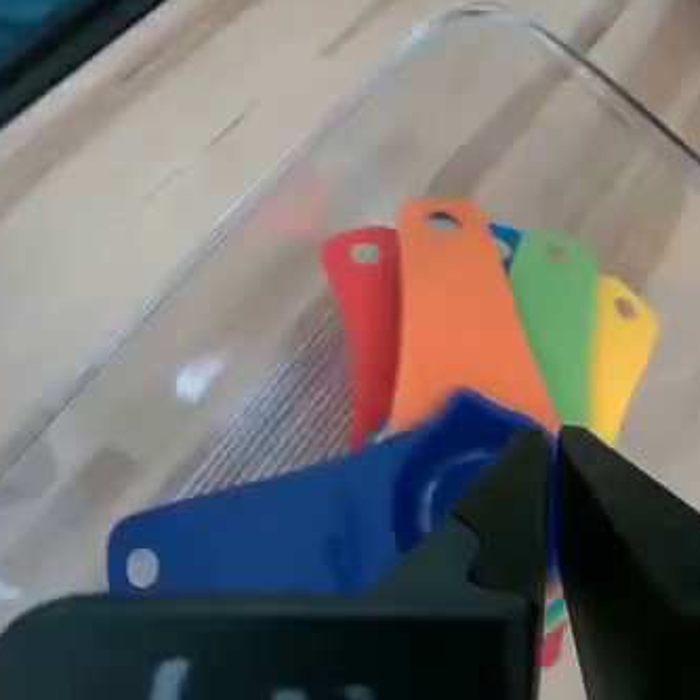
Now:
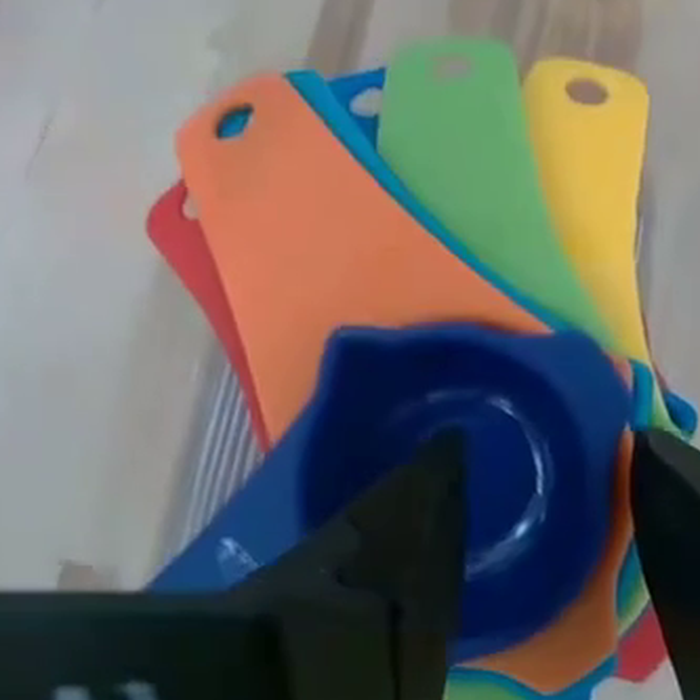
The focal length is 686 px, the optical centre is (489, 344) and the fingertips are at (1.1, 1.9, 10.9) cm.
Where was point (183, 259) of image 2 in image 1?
[346, 290]
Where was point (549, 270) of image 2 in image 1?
[580, 412]
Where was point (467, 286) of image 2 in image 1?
[539, 397]
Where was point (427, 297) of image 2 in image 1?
[516, 393]
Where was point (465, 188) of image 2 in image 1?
[548, 339]
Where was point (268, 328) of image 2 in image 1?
[422, 368]
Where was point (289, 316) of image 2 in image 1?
[436, 366]
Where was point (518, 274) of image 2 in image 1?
[565, 405]
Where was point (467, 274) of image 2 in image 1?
[540, 391]
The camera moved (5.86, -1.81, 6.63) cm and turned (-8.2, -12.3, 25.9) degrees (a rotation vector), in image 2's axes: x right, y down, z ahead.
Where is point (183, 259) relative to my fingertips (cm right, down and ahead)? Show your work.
In image 1: (346, 290)
Lens distortion: small
Corrected for the turn = (346, 290) rotated by (8.2, 12.3, -25.9) degrees = (459, 230)
Shift in x = 459 - 183 = 276 px
Pixels from centre = 459 - 489 = -30 px
Depth = (focal length * move right - pixels from centre * move ahead) / shift = (686 * 5.86 - (-30) * 6.63) / 276 = (4019.96 - (-198.9)) / 276 = 4218.86 / 276 = 15.3 cm
Right of the camera = (x - centre x) * depth / focal length = (183 - 489) * 15.3 / 686 = -6.8 cm
Down from the camera = (y - centre y) * depth / focal length = (259 - 344) * 15.3 / 686 = -1.9 cm
Offset = (right, down, depth) - fingertips = (-6.8, -1.9, 15.3) - (1.1, 1.9, 10.9) = (-7.9, -3.8, 4.4) cm
Is that point where the fingertips would close? no
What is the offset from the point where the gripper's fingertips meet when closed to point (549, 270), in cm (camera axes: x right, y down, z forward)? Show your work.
In image 1: (580, 412)
Lens distortion: small
Corrected for the turn = (580, 412) rotated by (8.2, 12.3, -25.9) degrees = (732, 234)
Shift in x = 732 - 549 = 183 px
Pixels from centre = 732 - 489 = 243 px
Depth = (focal length * move right - pixels from centre * move ahead) / shift = (686 * 5.86 - 243 * 6.63) / 183 = (4019.96 - 1611.09) / 183 = 2408.87 / 183 = 13.2 cm
Right of the camera = (x - centre x) * depth / focal length = (549 - 489) * 13.2 / 686 = 1.2 cm
Down from the camera = (y - centre y) * depth / focal length = (270 - 344) * 13.2 / 686 = -1.4 cm
Offset = (right, down, depth) - fingertips = (1.2, -1.4, 13.2) - (1.1, 1.9, 10.9) = (0.1, -3.3, 2.3) cm
Is that point where the fingertips would close? no
